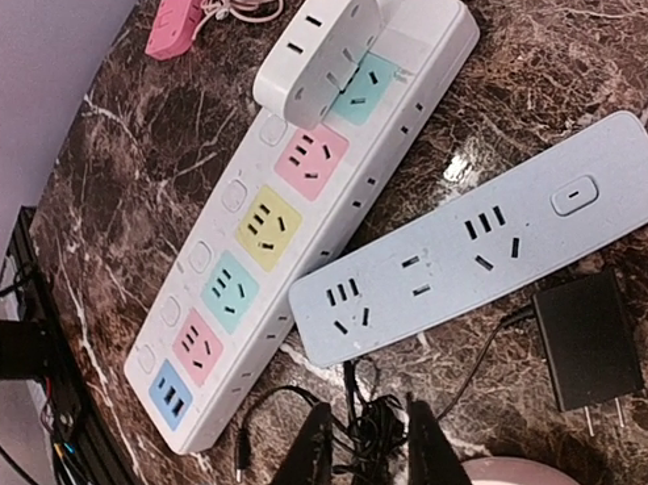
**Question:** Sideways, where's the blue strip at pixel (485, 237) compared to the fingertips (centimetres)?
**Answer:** 4.5 centimetres right

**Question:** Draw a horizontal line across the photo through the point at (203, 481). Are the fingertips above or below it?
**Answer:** above

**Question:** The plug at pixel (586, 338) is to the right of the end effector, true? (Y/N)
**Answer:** Y

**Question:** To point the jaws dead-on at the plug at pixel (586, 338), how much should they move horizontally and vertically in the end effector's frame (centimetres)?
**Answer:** 8.0 centimetres right, then 2.5 centimetres down

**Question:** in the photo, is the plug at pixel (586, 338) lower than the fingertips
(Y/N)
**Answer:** N

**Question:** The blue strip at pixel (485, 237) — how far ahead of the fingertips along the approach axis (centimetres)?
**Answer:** 8.5 centimetres

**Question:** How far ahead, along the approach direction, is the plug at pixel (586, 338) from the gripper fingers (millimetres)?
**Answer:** 47 millimetres

